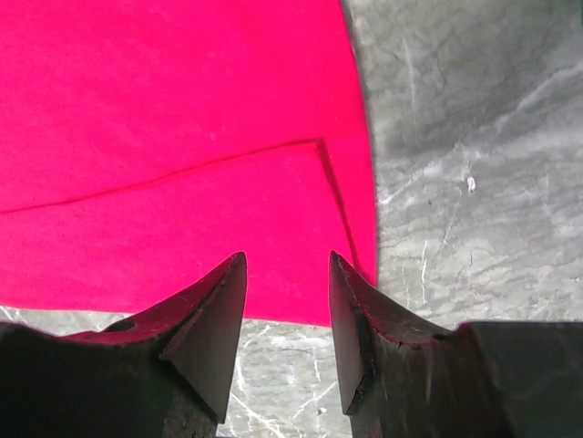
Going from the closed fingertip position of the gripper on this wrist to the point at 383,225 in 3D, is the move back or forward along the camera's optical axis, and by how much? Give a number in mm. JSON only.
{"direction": "forward", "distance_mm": 51}

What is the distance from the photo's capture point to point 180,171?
0.213 metres

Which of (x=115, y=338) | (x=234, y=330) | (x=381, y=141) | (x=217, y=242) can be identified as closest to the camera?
(x=115, y=338)

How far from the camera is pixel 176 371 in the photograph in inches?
2.67

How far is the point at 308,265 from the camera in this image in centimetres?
23.0

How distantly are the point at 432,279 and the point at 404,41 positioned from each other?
13.3cm

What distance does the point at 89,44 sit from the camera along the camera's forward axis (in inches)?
6.99

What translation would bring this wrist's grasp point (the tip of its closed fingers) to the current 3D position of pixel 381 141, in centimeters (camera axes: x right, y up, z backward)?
(4.5, 5.5, -2.3)

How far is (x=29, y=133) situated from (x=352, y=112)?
204 mm

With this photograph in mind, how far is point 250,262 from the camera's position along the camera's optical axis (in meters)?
0.241

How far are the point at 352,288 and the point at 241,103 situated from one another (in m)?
0.117

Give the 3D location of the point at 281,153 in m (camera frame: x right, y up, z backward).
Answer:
(-0.009, 0.033, -0.189)

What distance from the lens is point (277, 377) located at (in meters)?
0.322

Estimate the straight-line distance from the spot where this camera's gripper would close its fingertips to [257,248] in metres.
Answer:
0.086

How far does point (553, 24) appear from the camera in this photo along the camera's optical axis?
130 mm

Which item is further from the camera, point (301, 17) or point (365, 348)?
point (301, 17)

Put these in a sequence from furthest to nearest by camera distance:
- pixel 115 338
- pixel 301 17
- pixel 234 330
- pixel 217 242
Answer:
pixel 217 242 > pixel 301 17 > pixel 234 330 > pixel 115 338

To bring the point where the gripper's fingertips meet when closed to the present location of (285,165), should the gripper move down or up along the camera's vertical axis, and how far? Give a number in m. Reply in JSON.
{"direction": "up", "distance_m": 0.046}

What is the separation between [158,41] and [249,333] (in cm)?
21.9

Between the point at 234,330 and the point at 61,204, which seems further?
the point at 61,204

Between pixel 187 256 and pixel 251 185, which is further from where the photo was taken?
pixel 187 256

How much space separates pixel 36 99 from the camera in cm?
20.6

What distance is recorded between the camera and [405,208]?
0.190 meters

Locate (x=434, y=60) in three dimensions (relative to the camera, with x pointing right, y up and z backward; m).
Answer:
(0.056, 0.064, -0.146)

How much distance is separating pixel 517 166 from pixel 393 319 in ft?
0.402

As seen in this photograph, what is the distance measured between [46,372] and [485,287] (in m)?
0.217

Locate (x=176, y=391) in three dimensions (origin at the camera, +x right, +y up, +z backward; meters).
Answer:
(-0.024, -0.034, -0.069)
